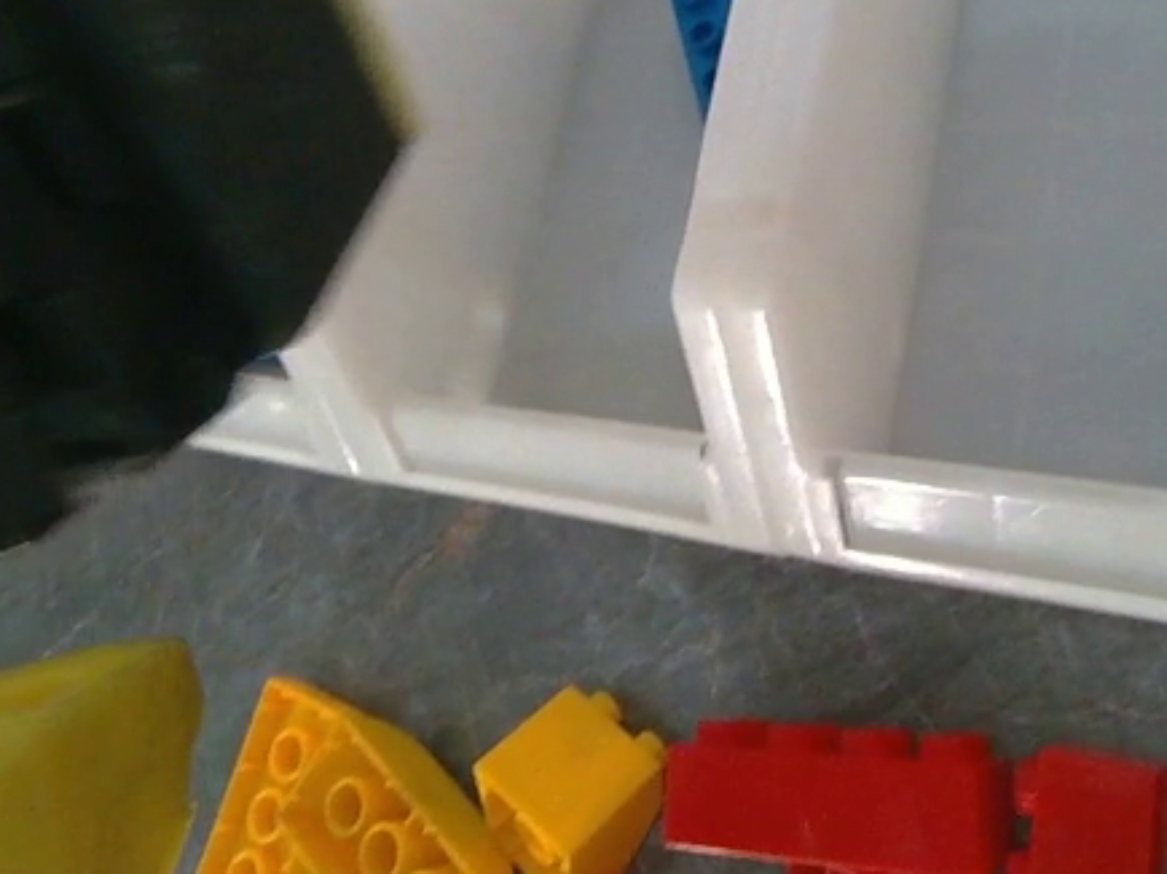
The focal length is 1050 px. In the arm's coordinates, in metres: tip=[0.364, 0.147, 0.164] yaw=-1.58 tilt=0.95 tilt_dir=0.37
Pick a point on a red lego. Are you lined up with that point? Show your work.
Red lego: at (803, 794)
Spot straight below the gripper: (1061, 717)
Error right in the picture ≈ -0.044 m
Error up in the picture ≈ -0.013 m
Picture right, in the arm's axes = (cos(yaw), sin(yaw)) = (cos(-1.58), sin(-1.58)) = (-0.009, -1.000)
Picture up, in the arm's axes = (-sin(yaw), cos(yaw)) = (1.000, -0.009)
Move = error right × picture right + error up × picture up = -0.044 × (-0.009, -1.000) + (-0.013) × (1.000, -0.009) = (-0.013, 0.044) m
New position = tip + move = (0.364, 0.147) + (-0.013, 0.044) = (0.351, 0.191) m
Distance to move = √((-0.013)² + 0.044²) = 0.046 m
Lined up (within 0.02 m)? 0.046 ≥ 0.02, so no
